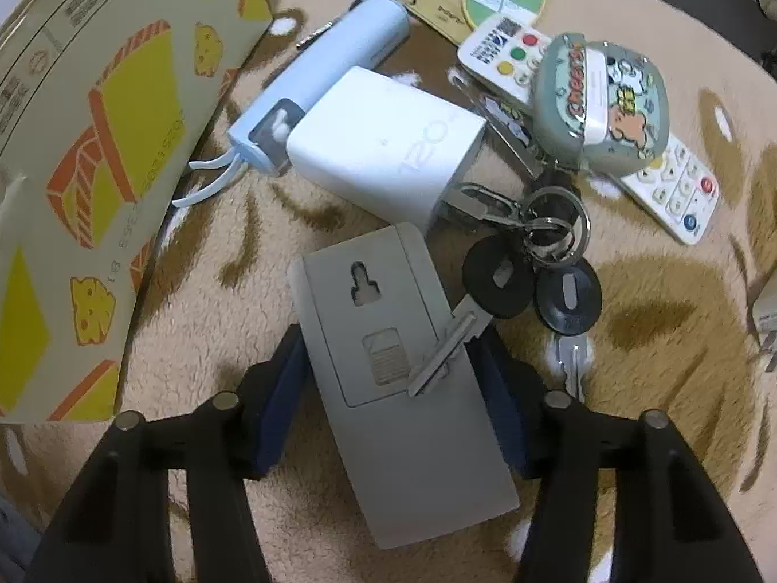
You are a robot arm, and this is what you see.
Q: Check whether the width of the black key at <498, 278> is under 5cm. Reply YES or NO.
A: YES
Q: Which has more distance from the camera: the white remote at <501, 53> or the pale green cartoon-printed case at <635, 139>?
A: white remote
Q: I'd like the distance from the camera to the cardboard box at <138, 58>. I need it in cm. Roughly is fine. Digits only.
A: 10
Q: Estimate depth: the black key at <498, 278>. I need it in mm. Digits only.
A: 116
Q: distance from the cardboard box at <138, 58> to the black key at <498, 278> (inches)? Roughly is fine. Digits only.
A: 6
